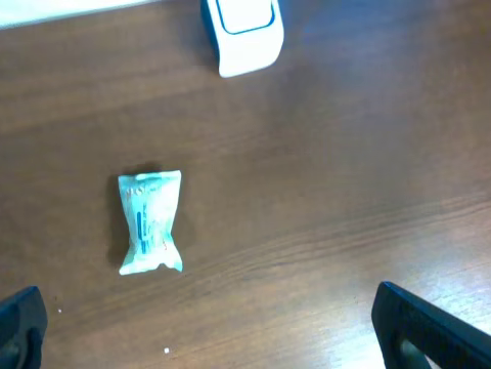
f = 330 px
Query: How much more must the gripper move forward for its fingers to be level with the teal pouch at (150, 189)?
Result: Close to 28.6 centimeters.
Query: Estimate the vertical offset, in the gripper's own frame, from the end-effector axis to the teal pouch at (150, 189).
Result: The gripper should go 10.8 centimeters down.
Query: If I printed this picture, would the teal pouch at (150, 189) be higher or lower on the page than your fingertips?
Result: The teal pouch at (150, 189) is higher in the picture.
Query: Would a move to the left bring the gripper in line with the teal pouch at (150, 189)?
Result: yes
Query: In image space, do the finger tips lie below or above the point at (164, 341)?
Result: In the picture, the finger tips are above the point at (164, 341).
